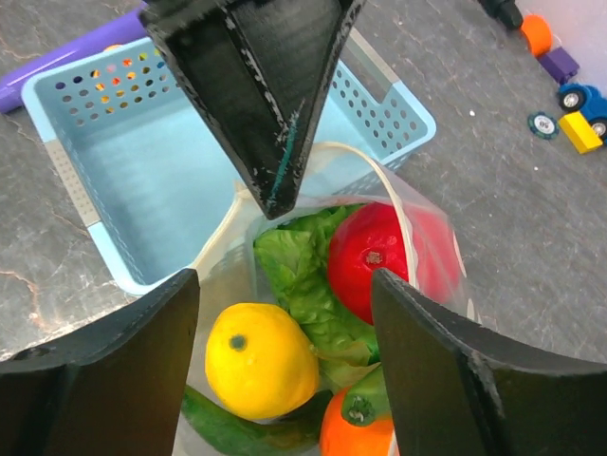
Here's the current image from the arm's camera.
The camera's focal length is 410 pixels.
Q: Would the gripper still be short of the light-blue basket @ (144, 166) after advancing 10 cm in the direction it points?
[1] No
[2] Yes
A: 2
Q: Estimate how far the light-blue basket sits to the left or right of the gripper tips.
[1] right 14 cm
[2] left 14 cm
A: 2
